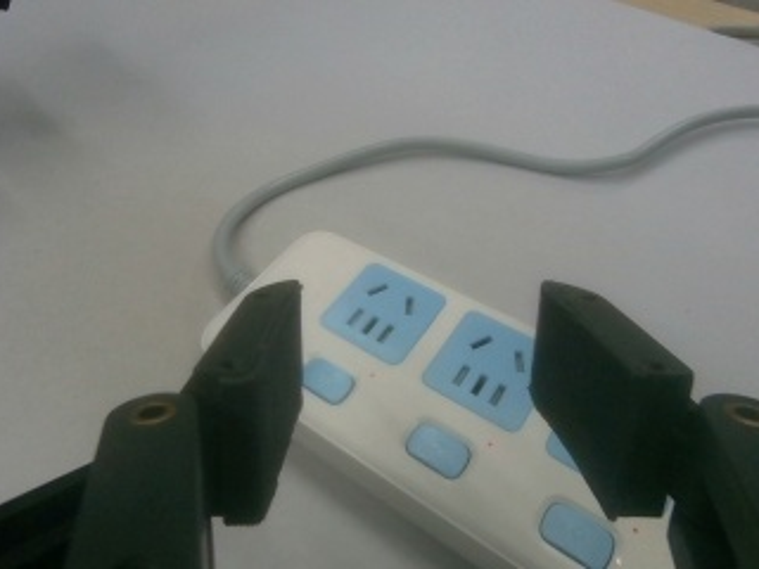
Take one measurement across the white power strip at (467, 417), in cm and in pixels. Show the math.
Real size: about 7.1 cm
Edges: (403, 511), (529, 327)
Size in the image = sqrt((529 - 403)^2 + (511 - 327)^2) = 223 px
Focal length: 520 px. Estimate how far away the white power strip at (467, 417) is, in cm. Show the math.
Depth = focal length * real size / size in the image = 520 * 7.1 / 223 = 16.6 cm
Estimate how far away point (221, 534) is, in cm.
16.4
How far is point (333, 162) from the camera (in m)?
0.272
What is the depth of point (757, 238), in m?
0.230
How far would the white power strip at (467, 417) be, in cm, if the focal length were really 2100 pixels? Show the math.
Depth = focal length * real size / size in the image = 2100 * 7.1 / 223 = 66.9 cm
